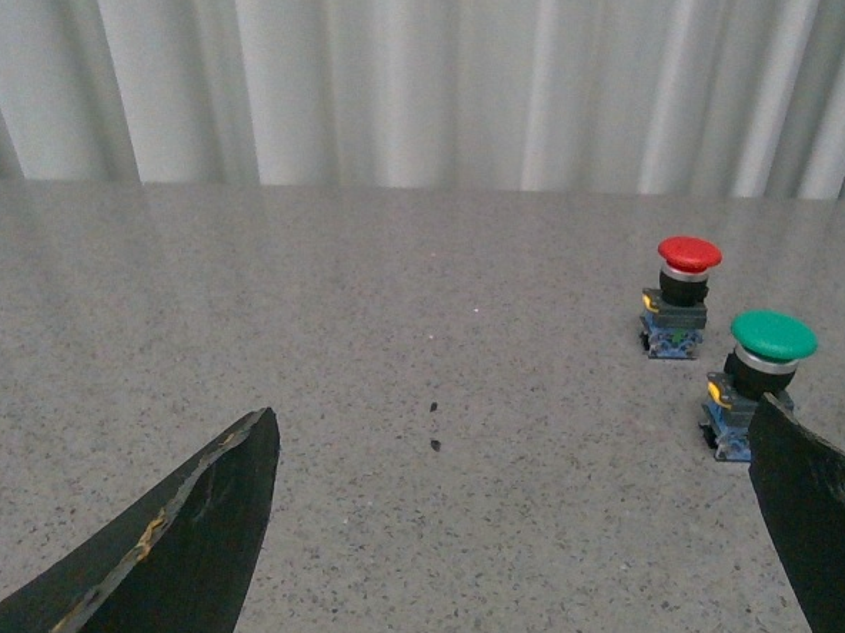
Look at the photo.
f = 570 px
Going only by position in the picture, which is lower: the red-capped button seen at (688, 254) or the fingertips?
the fingertips
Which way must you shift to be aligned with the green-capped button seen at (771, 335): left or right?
right
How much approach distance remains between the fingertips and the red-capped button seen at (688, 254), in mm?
242mm
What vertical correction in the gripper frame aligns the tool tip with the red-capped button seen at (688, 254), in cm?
8cm down
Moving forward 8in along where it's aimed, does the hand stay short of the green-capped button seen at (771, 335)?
no
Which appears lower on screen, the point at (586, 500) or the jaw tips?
the point at (586, 500)
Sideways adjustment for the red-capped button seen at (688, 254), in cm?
14cm right
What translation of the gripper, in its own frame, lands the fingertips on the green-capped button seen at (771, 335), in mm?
145mm right; 81mm down; 150mm forward
